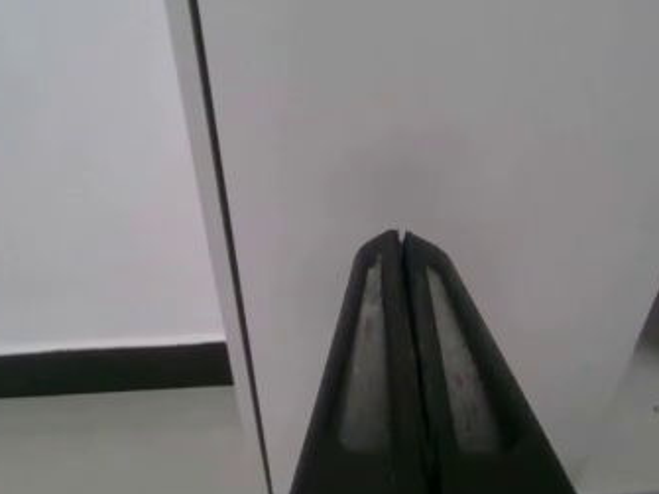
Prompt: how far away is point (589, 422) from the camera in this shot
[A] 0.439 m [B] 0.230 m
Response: A

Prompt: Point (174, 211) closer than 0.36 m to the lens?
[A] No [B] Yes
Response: A

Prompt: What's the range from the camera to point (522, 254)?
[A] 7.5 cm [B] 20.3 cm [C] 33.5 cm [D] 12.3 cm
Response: C

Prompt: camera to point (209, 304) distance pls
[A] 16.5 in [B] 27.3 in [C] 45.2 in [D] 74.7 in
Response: B

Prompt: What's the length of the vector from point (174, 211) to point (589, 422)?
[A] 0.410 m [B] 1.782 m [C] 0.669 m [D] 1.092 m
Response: A

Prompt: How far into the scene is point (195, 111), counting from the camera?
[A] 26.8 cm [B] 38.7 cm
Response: A

